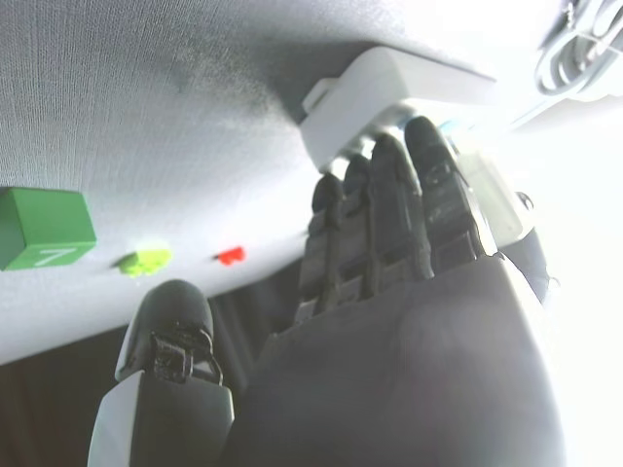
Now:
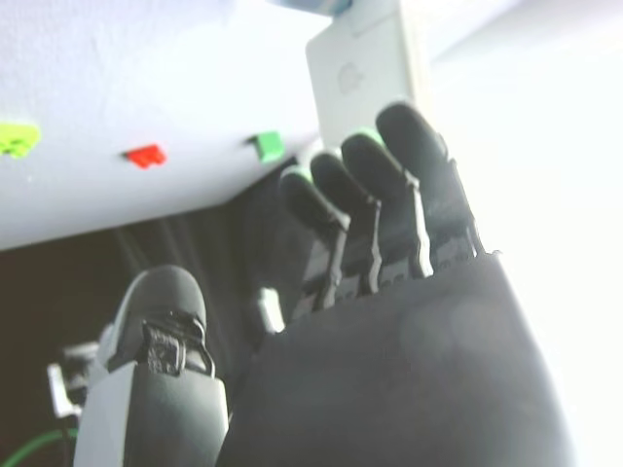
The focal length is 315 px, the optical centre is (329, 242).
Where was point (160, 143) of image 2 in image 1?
[243, 245]
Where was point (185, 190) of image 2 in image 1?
[241, 273]
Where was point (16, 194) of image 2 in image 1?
[120, 296]
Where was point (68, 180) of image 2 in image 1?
[163, 280]
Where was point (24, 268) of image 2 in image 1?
[95, 356]
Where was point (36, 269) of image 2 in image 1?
[104, 356]
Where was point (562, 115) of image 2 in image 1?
[584, 191]
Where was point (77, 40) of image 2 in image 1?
[229, 194]
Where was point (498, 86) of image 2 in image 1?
[522, 169]
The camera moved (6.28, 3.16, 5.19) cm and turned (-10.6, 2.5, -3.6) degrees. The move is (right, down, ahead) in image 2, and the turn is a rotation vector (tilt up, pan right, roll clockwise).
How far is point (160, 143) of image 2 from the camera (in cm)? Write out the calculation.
In image 1: (243, 245)
Lens distortion: small
Corrected for the turn = (243, 245) rotated by (10.6, -2.5, 3.6) degrees = (228, 180)
Disparity in x = 228 - 160 = 68 px
Pixels from centre = 228 - 329 = -101 px
Depth = (focal length × move right - pixels from centre × move ahead) / disparity = (315 × 6.28 - (-101) × 5.19) / 68 = (1978.2 - (-524.19)) / 68 = 2502.39 / 68 = 36.8 cm
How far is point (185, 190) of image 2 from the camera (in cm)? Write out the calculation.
In image 1: (241, 273)
Lens distortion: small
Corrected for the turn = (241, 273) rotated by (10.6, -2.5, 3.6) degrees = (226, 208)
Disparity in x = 226 - 185 = 41 px
Pixels from centre = 226 - 329 = -103 px
Depth = (focal length × move right - pixels from centre × move ahead) / disparity = (315 × 6.28 - (-103) × 5.19) / 41 = (1978.2 - (-534.57)) / 41 = 2512.77 / 41 = 61.3 cm
